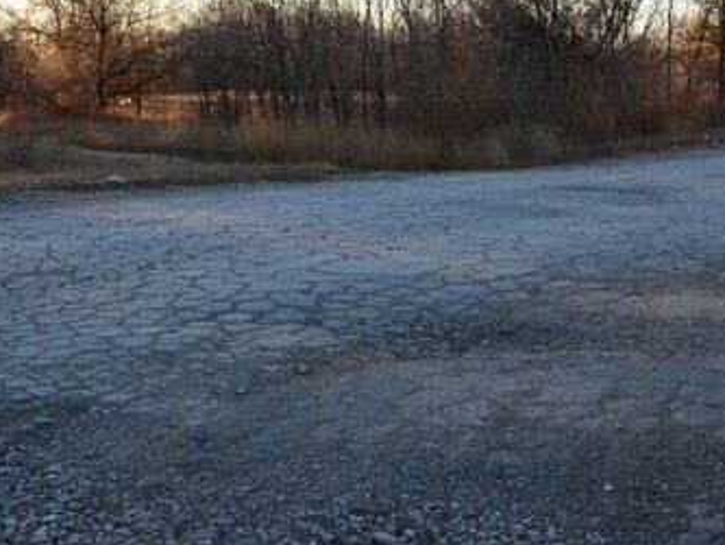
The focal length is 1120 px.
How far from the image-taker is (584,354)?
18.6ft

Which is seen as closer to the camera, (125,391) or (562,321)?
(125,391)

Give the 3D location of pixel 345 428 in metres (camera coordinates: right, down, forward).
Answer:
(-0.07, 0.64, 4.61)

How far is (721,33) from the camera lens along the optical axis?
34.0 metres

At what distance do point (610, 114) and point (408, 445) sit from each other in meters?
19.0

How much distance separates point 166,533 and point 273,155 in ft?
54.5

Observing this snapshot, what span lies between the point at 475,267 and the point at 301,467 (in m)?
3.91

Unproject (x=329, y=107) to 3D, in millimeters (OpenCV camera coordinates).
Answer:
(-667, -3453, 24067)

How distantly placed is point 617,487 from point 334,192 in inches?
375

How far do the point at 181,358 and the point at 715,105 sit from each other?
26033 millimetres

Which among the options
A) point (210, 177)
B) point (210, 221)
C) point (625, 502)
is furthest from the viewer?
point (210, 177)

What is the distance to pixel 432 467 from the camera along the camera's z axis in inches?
166

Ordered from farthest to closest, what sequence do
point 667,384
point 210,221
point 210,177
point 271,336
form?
point 210,177 > point 210,221 > point 271,336 > point 667,384

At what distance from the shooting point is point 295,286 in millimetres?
7222

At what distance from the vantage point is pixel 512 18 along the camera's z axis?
23956 mm

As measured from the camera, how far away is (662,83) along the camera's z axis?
83.6 ft

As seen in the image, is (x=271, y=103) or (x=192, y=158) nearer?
(x=192, y=158)

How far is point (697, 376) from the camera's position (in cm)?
525

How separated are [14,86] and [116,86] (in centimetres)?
546

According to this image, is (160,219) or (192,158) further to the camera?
(192,158)

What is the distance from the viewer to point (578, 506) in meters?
3.89

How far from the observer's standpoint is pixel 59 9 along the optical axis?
47.3m

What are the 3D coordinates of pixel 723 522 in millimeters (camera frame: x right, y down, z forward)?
(1238, 852, 3719)
